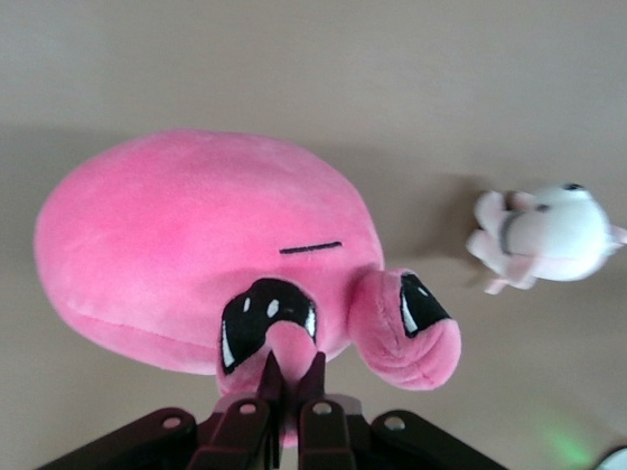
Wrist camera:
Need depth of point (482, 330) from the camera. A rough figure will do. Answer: 27 inches
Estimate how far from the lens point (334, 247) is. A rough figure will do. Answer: 8 inches
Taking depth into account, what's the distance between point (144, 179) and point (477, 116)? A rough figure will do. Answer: 19 inches
